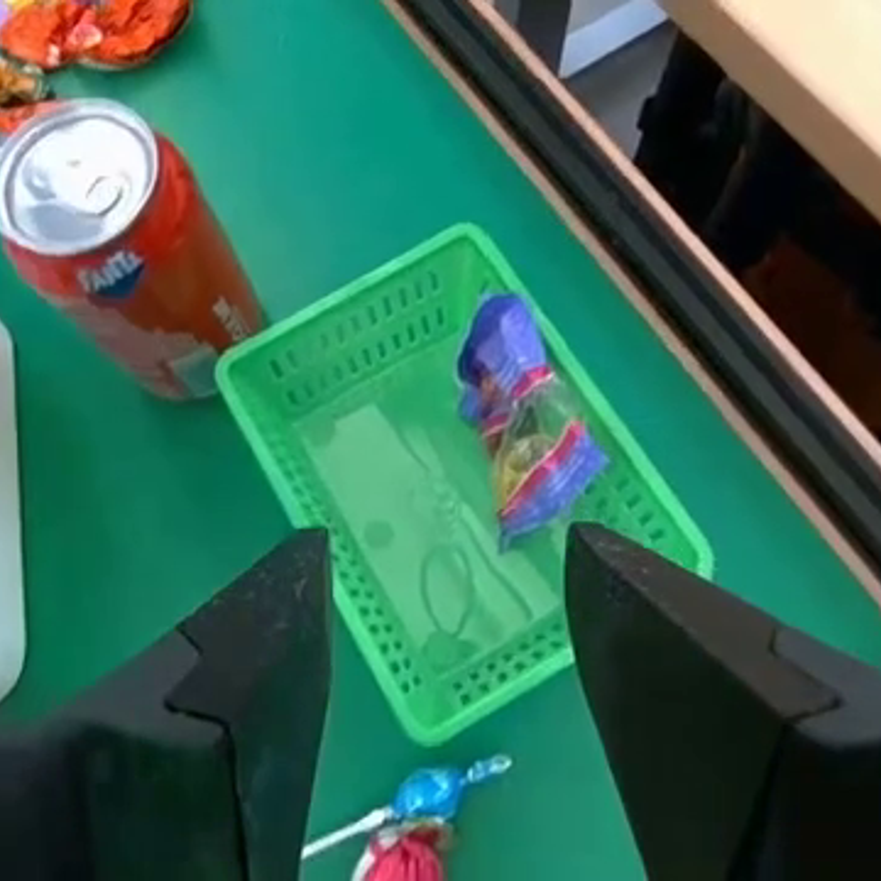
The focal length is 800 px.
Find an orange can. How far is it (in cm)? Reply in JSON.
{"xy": [128, 245], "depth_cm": 23.9}
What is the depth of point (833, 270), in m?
0.75
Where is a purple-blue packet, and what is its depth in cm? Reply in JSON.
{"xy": [529, 441], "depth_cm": 28.2}
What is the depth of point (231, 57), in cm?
40.7
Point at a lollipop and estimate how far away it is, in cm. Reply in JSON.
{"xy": [419, 808], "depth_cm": 27.6}
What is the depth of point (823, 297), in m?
0.78
